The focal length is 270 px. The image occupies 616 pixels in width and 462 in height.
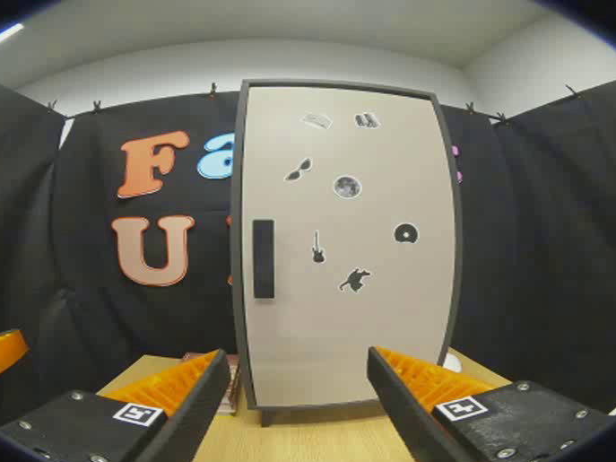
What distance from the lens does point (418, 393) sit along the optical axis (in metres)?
0.083

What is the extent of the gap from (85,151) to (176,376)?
3.615 feet

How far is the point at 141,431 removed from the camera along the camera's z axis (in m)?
0.044

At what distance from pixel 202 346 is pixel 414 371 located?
101.8cm

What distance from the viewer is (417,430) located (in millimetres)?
62

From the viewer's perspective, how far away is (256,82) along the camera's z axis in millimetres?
388

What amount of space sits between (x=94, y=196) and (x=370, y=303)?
101.6 centimetres

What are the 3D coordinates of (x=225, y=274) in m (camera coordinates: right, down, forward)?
(-0.298, 0.177, 0.944)

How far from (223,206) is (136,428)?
3.039ft

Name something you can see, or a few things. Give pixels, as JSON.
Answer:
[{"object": "handle", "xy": [263, 259]}]

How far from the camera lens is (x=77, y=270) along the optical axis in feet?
2.386

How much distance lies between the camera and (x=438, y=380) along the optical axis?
0.295ft

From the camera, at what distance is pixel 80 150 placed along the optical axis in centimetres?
69.5

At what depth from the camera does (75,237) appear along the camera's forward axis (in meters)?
0.726

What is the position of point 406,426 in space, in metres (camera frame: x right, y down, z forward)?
(0.041, 0.083, 0.071)
